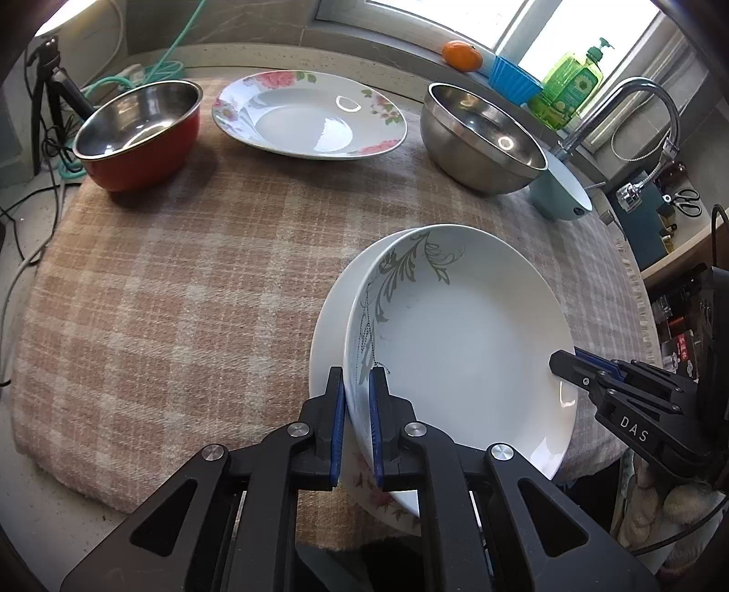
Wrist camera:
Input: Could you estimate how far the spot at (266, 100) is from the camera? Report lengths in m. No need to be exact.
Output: 0.22
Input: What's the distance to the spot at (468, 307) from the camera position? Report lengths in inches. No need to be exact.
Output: 7
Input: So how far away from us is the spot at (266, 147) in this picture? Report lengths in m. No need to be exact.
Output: 0.16
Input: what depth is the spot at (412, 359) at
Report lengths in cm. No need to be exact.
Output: 15
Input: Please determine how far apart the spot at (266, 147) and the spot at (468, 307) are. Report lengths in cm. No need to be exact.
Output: 18
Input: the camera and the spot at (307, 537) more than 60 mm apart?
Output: yes
